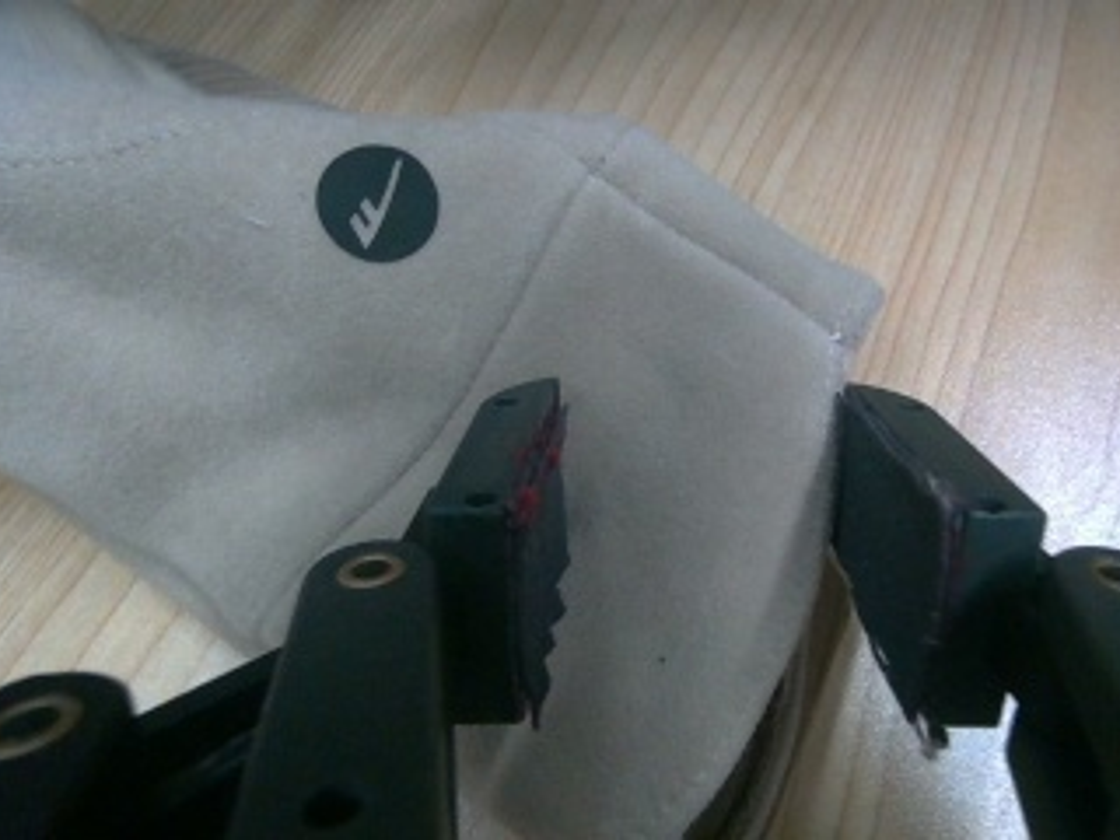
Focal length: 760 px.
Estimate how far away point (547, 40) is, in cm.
16.0
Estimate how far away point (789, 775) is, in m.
0.098
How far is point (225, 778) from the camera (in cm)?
6.0
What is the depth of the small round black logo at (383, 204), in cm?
12.1
